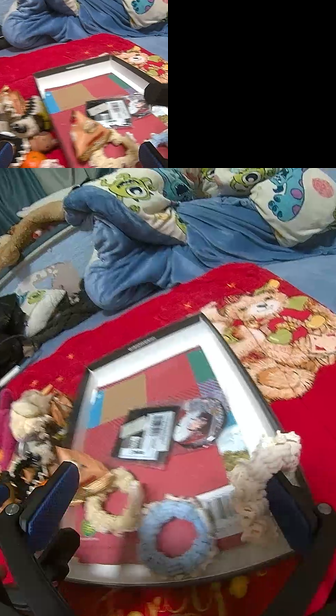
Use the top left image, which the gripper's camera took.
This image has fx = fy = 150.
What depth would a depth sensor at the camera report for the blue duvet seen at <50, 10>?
Around 72.3 centimetres
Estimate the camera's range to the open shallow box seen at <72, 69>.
Around 36.4 centimetres
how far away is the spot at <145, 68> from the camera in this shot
Around 41.1 centimetres
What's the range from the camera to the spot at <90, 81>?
Around 34.7 centimetres
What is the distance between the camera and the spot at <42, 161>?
Around 15.8 centimetres
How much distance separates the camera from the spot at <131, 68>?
Around 34.0 centimetres
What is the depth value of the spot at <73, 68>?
Around 36.5 centimetres
